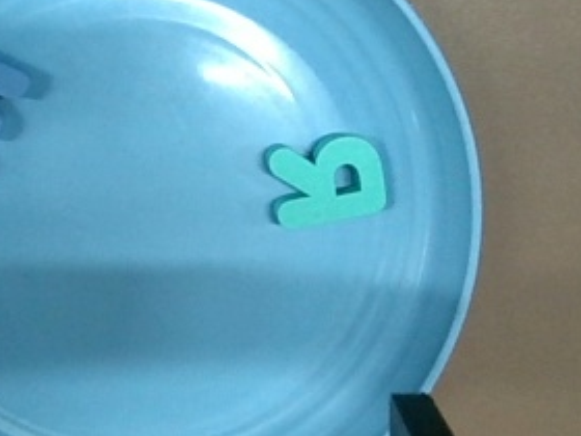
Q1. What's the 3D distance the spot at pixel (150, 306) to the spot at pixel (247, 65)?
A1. 8 centimetres.

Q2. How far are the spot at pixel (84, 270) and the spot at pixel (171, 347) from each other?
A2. 4 centimetres.

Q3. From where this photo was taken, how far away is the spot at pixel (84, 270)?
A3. 25 centimetres.

